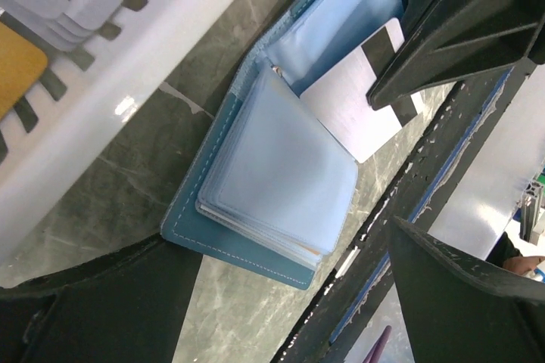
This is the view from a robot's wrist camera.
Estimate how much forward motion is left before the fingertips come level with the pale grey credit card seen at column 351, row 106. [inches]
about 2.3 in
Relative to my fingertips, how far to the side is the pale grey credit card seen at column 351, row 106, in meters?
right by 0.028 m
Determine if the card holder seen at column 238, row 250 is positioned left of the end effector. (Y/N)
Y
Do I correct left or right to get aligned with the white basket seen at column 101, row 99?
left
